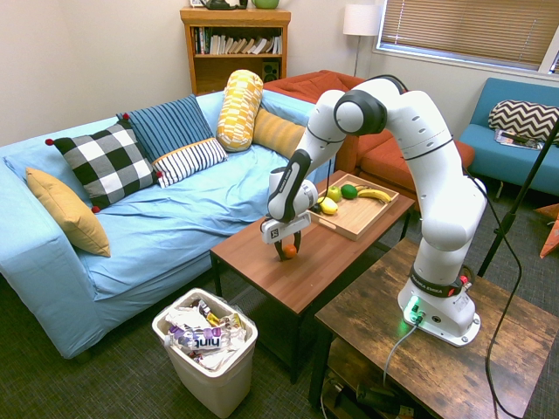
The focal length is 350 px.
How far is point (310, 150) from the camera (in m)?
0.944
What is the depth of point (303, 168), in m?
0.956
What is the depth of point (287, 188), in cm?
100.8
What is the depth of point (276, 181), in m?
1.134
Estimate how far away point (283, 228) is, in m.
1.228
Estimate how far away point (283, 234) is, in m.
1.236
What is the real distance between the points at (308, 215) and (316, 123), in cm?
42.7
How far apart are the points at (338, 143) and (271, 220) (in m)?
0.390
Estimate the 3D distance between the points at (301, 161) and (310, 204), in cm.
19.8
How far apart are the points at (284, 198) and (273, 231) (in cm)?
21.7
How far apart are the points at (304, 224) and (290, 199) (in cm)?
28.3
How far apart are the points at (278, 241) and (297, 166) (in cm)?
36.6
